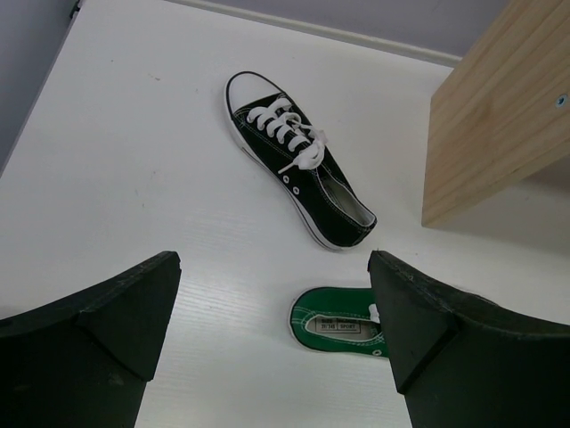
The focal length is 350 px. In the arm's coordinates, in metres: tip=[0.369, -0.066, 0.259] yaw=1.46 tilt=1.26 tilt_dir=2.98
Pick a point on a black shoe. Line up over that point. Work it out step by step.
Black shoe: pixel (272, 129)
Going straight down, the gripper lands at: (253, 315)
Offset right in the picture ≈ 0.012 m
Offset up in the picture ≈ 0.188 m
Picture right, in the arm's axes = (cos(yaw), sin(yaw)) = (cos(1.46), sin(1.46)) = (0.111, 0.994)
Picture up, in the arm's axes = (-sin(yaw), cos(yaw)) = (-0.994, 0.111)
Move = offset right × picture right + offset up × picture up = 0.012 × (0.111, 0.994) + 0.188 × (-0.994, 0.111) = (-0.186, 0.033) m
New position = tip + move = (0.369, -0.066) + (-0.186, 0.033) = (0.183, -0.033) m
Distance to move = √((-0.186)² + 0.033²) = 0.189 m
Already lined up (within 0.02 m)? 0.189 ≥ 0.02, so no
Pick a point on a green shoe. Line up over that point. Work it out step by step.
Green shoe: pixel (331, 318)
Going straight down, the gripper lands at: (253, 315)
Offset right in the picture ≈ 0.070 m
Offset up in the picture ≈ -0.008 m
Picture right, in the arm's axes = (cos(yaw), sin(yaw)) = (cos(1.46), sin(1.46)) = (0.111, 0.994)
Picture up, in the arm's axes = (-sin(yaw), cos(yaw)) = (-0.994, 0.111)
Move = offset right × picture right + offset up × picture up = 0.070 × (0.111, 0.994) + (-0.008) × (-0.994, 0.111) = (0.016, 0.069) m
New position = tip + move = (0.369, -0.066) + (0.016, 0.069) = (0.385, 0.003) m
Distance to move = √(0.016² + 0.069²) = 0.071 m
Already lined up (within 0.02 m)? 0.071 ≥ 0.02, so no
